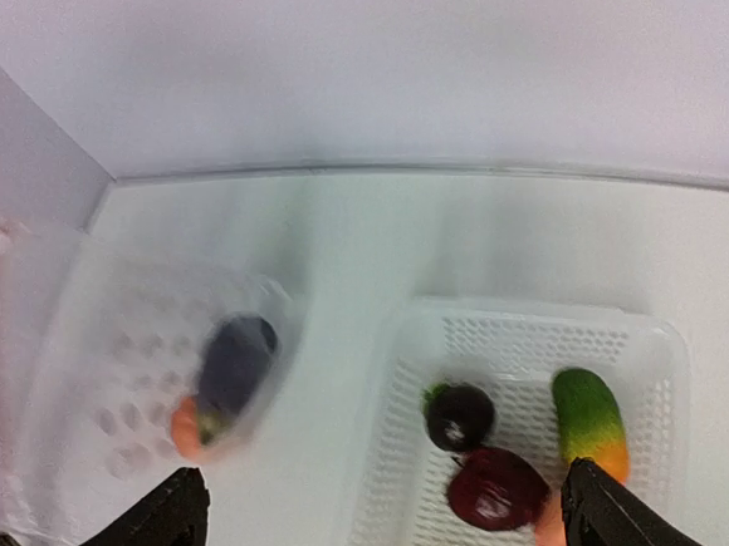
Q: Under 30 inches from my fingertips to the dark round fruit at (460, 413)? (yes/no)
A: Yes.
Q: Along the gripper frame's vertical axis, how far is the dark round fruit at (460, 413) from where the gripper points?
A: Down by 7.0 inches.
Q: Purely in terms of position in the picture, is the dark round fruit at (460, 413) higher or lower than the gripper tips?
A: Higher.
